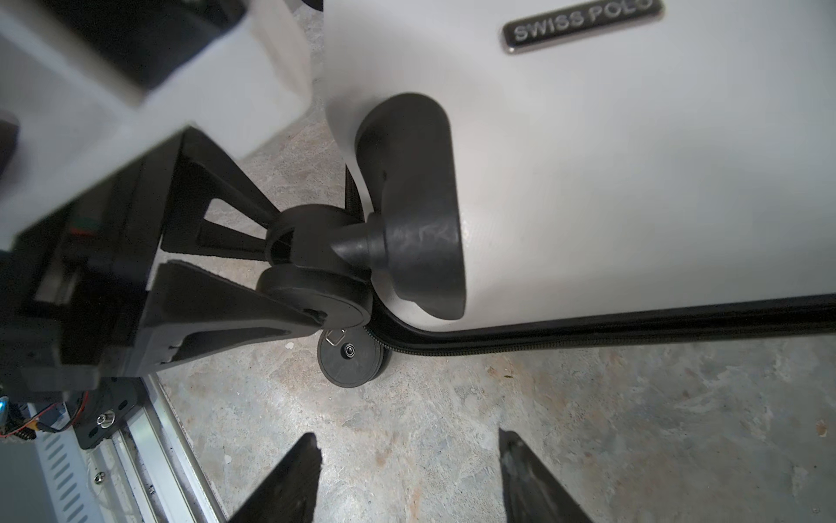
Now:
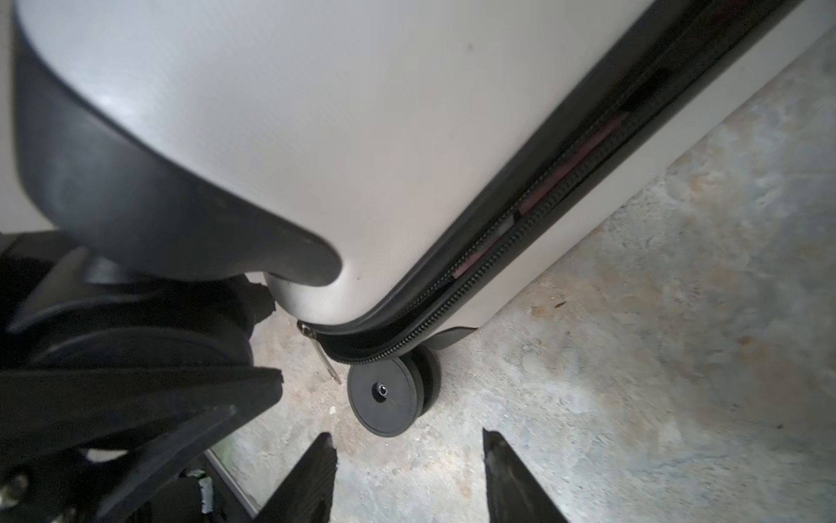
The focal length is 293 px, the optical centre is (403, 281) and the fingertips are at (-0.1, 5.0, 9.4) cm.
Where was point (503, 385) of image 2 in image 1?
[444, 405]
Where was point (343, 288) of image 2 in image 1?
[438, 321]
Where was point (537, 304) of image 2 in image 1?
[494, 367]
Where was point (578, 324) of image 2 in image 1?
[512, 395]
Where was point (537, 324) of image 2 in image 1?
[487, 379]
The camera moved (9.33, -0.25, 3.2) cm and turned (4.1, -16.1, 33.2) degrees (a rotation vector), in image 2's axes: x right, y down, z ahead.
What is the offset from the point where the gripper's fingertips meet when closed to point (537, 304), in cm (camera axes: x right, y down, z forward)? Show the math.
Same point in image 1: (494, 367)
Lens distortion: small
Corrected for the turn = (494, 367) rotated by (-4.1, 16.1, -33.2) degrees = (642, 303)
Shift in x = 642 - 537 = 105 px
Pixels from centre = 642 - 403 = 239 px
Depth = (focal length × move right - pixels from centre × move ahead) / shift = (293 × 9.33 - 239 × 3.2) / 105 = (2733.69 - 764.8) / 105 = 1968.89 / 105 = 18.8 cm
Right of the camera = (x - centre x) × depth / focal length = (537 - 403) × 18.8 / 293 = 8.6 cm
Down from the camera = (y - centre y) × depth / focal length = (304 - 281) × 18.8 / 293 = 1.5 cm
From the fingertips = (right, down, depth) - fingertips = (8.6, 1.5, 18.8) - (-0.1, 5.0, 9.4) = (8.7, -3.5, 9.4) cm
If I closed now, would that point be between the fingertips? no
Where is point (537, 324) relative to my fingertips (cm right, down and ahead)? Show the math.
Same point in image 1: (487, 379)
Lens distortion: small
Corrected for the turn = (487, 379) rotated by (-4.1, 16.1, -33.2) degrees = (643, 319)
Shift in x = 643 - 537 = 106 px
Pixels from centre = 643 - 403 = 240 px
Depth = (focal length × move right - pixels from centre × move ahead) / shift = (293 × 9.33 - 240 × 3.2) / 106 = (2733.69 - 768) / 106 = 1965.69 / 106 = 18.5 cm
Right of the camera ≈ 8.5 cm
Down from the camera ≈ 2.5 cm
From the fingertips = (right, down, depth) - fingertips = (8.5, 2.5, 18.5) - (-0.1, 5.0, 9.4) = (8.6, -2.5, 9.1) cm
If I closed now, would that point be between the fingertips? no
